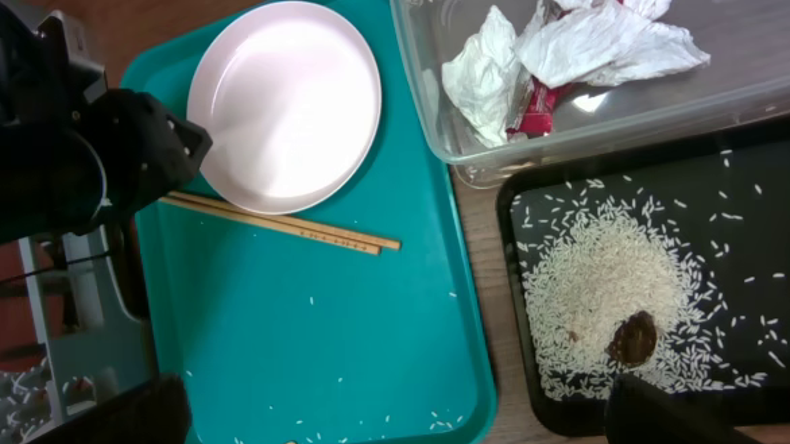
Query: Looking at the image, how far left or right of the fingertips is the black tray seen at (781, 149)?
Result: 26.6 centimeters to the right
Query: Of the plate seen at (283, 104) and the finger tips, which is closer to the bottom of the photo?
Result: the finger tips
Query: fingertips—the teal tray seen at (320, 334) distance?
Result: 30.3 centimeters
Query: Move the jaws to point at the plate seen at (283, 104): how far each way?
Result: 10.4 centimeters to the left, 1.5 centimeters up
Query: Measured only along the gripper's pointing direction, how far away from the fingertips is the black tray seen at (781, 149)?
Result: 22.8 centimeters
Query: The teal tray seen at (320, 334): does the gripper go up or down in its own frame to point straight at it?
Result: down
